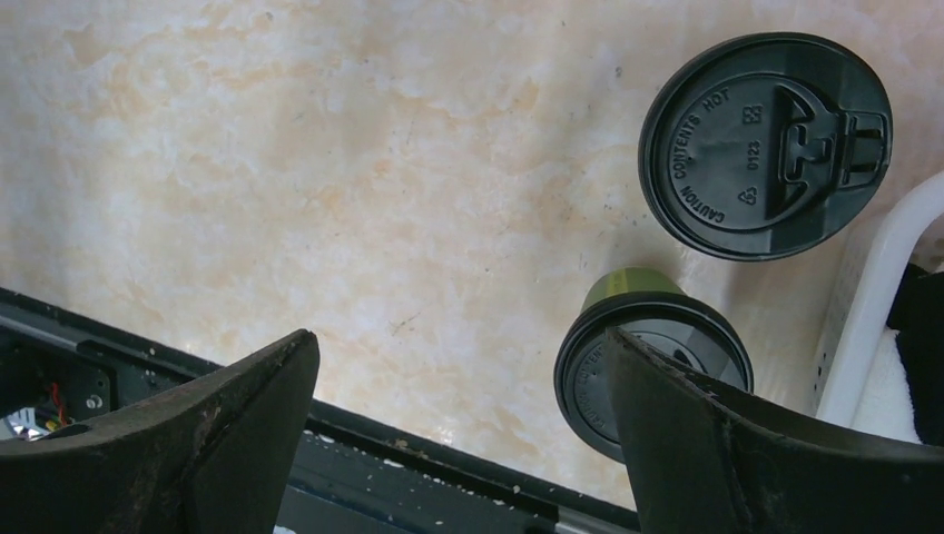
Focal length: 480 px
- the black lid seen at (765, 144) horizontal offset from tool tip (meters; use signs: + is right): 0.116
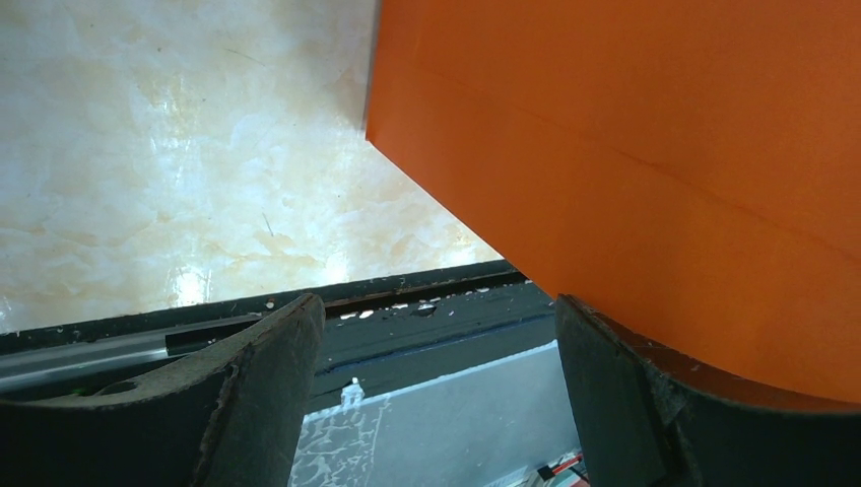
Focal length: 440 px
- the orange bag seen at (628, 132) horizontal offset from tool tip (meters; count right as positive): 0.051
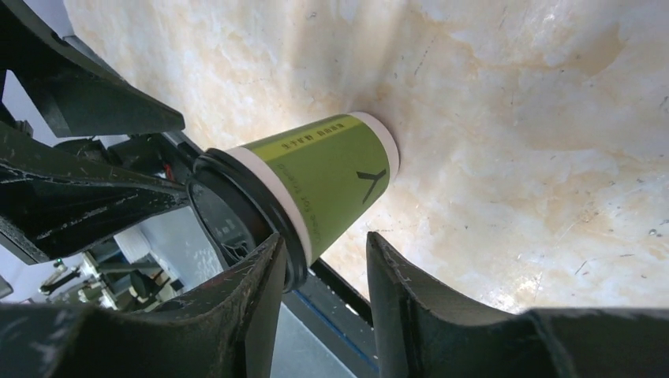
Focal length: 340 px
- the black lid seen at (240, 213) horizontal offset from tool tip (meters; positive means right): -0.039
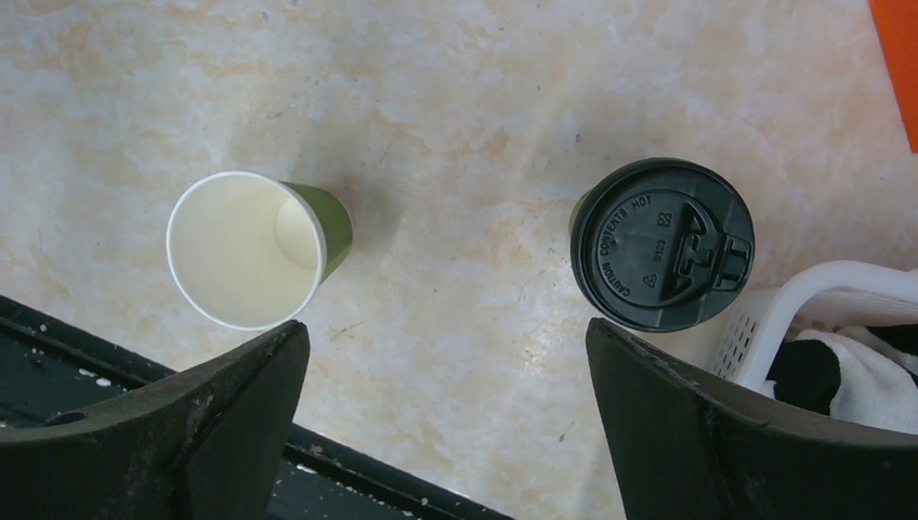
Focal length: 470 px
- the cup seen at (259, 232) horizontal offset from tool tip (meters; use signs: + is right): -0.146
